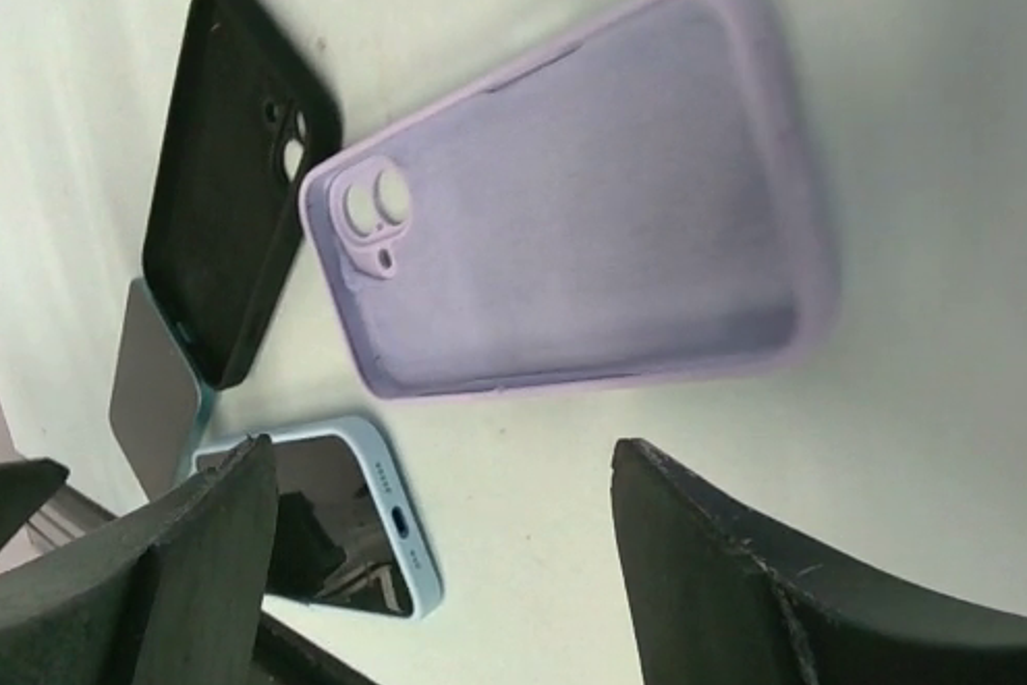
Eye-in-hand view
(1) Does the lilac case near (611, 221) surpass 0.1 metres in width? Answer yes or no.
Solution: no
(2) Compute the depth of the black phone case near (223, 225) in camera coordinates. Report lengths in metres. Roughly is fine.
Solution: 0.31 metres from the camera.
